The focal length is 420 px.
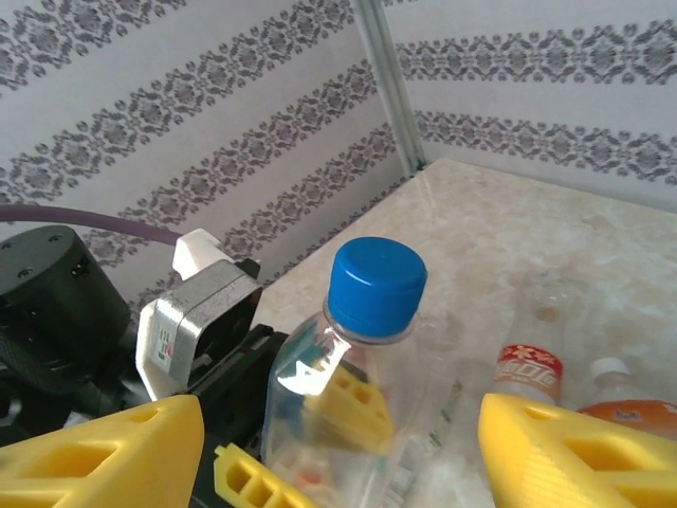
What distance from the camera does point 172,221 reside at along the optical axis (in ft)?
2.29

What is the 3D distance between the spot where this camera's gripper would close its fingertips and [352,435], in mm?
53

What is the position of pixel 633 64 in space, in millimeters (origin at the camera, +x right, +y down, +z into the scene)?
(347, -229, 486)

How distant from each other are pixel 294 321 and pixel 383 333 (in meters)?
0.55

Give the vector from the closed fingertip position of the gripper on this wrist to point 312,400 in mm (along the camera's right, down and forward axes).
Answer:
(-9, 11, 44)

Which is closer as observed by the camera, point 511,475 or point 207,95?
point 511,475

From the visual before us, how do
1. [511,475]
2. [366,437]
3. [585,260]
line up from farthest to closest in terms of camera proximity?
[585,260]
[366,437]
[511,475]

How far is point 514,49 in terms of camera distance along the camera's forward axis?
58.9 cm

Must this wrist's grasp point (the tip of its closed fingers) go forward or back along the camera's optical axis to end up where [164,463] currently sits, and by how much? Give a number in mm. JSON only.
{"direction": "back", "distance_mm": 18}

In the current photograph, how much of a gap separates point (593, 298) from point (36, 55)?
0.76 m

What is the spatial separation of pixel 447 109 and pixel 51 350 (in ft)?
2.42

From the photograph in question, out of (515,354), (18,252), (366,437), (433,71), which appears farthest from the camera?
(433,71)

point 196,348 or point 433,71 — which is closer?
point 196,348

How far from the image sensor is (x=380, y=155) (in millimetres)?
885

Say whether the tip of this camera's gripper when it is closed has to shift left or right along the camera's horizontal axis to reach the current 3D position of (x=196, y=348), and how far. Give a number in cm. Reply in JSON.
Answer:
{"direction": "left", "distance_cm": 5.6}

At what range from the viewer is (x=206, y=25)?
621 mm

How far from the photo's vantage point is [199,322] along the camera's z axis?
0.16 m

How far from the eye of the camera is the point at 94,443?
7.0cm

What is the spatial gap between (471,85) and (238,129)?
0.40 m

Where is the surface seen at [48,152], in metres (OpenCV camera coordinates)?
(-0.403, -0.146, 0.571)

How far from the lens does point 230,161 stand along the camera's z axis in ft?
2.35

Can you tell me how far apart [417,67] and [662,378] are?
617mm

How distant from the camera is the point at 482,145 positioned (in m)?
0.76

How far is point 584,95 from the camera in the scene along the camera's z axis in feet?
1.81

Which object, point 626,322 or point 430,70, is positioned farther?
point 430,70

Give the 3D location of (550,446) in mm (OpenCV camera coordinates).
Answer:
(34, 30, 67)

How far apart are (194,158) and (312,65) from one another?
0.27 meters
